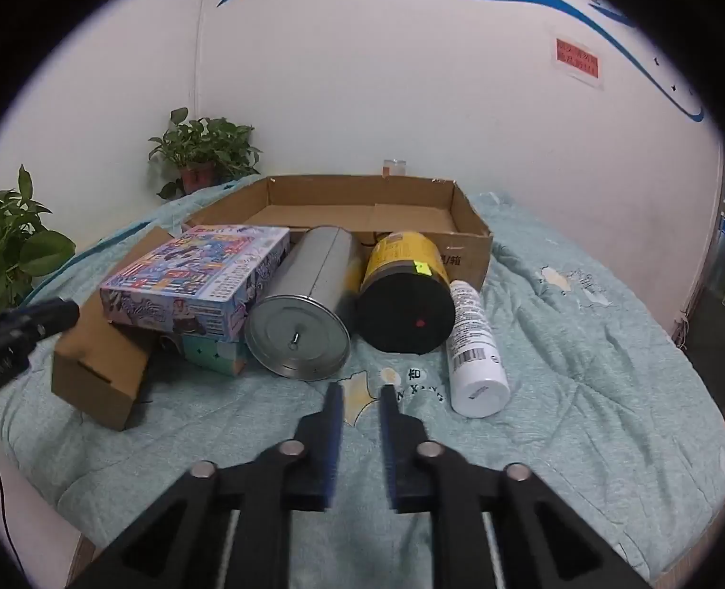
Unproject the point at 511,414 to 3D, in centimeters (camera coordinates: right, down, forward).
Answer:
(12.0, 9.4, 19.7)

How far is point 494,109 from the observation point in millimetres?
913

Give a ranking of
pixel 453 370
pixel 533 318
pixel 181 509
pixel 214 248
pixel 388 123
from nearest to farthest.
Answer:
pixel 181 509 < pixel 453 370 < pixel 214 248 < pixel 533 318 < pixel 388 123

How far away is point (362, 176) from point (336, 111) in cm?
57.9

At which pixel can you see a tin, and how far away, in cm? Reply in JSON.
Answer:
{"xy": [306, 304], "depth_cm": 20.6}

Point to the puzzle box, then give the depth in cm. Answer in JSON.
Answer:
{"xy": [201, 270], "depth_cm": 21.6}

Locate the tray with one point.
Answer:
[472,233]

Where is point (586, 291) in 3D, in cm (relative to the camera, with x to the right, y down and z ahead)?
(38.3, -1.2, 39.2)

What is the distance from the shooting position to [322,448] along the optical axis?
77 millimetres

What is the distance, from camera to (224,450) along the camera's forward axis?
0.558ft

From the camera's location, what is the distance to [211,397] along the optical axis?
212mm

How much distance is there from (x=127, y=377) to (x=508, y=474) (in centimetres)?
26.4

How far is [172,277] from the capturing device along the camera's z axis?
0.662 ft

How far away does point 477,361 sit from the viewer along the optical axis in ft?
0.68

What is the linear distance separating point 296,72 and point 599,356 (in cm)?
128.5

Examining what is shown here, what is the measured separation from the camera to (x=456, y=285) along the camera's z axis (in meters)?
0.33

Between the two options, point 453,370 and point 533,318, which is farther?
point 533,318

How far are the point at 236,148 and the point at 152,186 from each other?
385 mm

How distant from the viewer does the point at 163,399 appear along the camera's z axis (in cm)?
20.2

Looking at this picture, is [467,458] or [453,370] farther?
[453,370]
